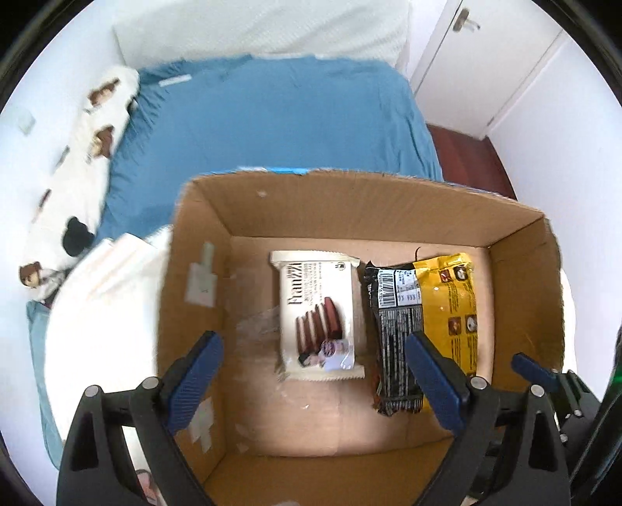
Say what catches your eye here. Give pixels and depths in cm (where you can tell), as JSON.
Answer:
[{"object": "white Franzzi wafer pack", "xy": [317, 315], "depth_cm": 19.6}, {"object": "blue sheet", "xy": [271, 116], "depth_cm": 71.9}, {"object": "white patterned blanket", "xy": [78, 175]}, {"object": "white door", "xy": [485, 58]}, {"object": "open cardboard box", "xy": [350, 202], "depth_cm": 17.0}]

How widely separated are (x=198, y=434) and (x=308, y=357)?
11.0 centimetres

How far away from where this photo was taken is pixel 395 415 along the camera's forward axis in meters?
0.191

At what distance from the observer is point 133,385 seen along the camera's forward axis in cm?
20.8

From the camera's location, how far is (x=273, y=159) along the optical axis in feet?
2.190

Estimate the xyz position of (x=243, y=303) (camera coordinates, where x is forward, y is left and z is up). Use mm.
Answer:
(215, 60, -35)

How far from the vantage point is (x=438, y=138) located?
1373mm

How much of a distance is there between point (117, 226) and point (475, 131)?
223.9cm

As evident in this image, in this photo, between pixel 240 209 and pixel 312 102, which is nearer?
pixel 240 209

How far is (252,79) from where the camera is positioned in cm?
77.3

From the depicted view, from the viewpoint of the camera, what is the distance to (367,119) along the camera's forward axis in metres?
0.767

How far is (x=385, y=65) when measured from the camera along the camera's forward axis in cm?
84.5

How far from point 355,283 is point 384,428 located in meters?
0.151

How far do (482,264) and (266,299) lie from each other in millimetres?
247

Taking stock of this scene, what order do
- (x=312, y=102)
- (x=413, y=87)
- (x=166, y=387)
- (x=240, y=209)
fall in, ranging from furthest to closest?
(x=413, y=87) → (x=312, y=102) → (x=240, y=209) → (x=166, y=387)

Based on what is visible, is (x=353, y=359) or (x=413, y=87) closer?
(x=353, y=359)

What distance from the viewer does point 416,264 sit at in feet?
0.693

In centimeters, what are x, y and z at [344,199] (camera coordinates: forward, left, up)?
(16.6, -2.5, 4.7)
